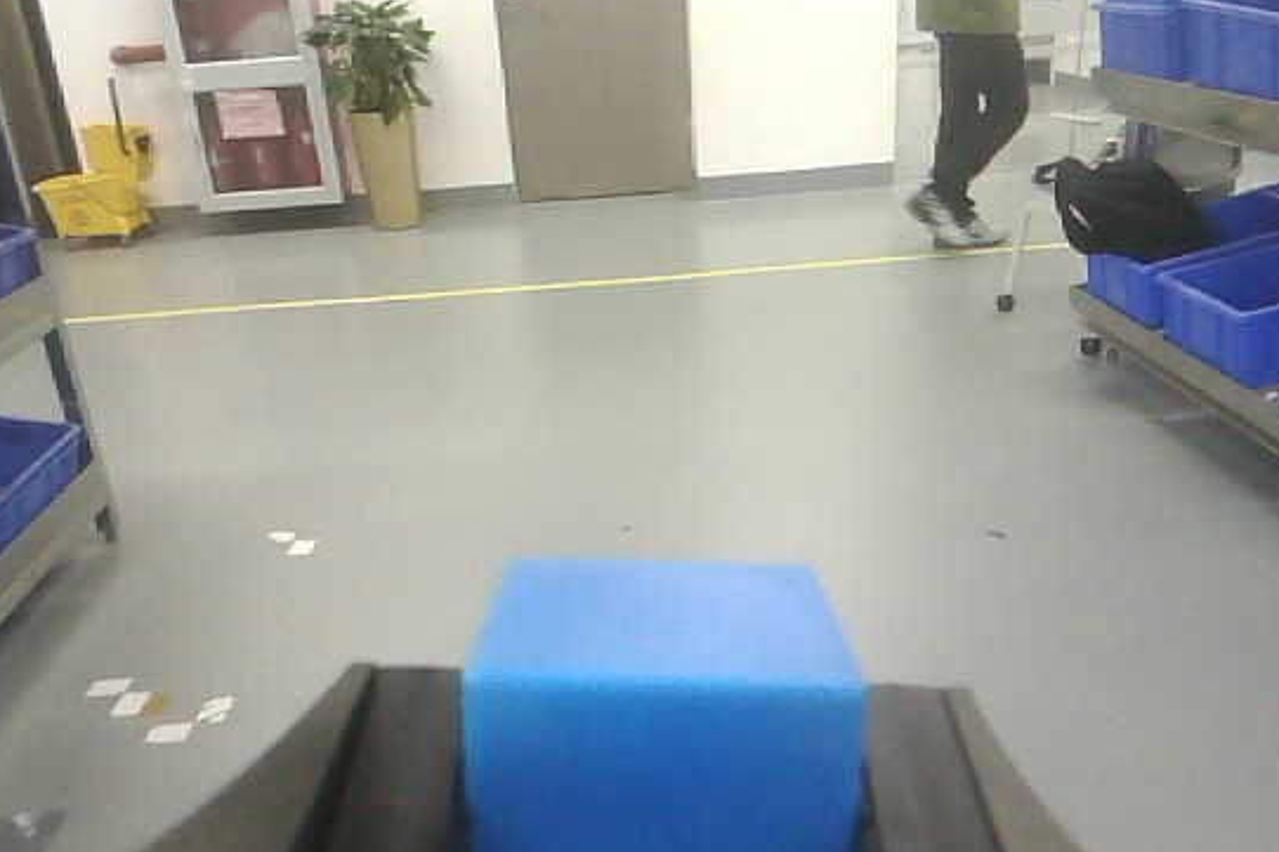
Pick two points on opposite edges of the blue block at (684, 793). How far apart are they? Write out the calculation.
Real size ≈ 3.3 cm
Edges: (468, 789), (860, 797)
Size in pixels = √((860 − 468)² + (797 − 789)²) = 392 px
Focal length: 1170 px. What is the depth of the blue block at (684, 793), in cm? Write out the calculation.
Depth = focal length × real size / size in pixels = 1170 × 3.3 / 392 = 9.8 cm
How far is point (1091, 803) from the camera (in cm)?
153.6
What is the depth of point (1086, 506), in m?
2.294
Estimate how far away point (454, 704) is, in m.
0.110
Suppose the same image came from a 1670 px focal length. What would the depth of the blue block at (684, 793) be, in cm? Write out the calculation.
Depth = focal length × real size / size in pixels = 1670 × 3.3 / 392 = 14.1 cm
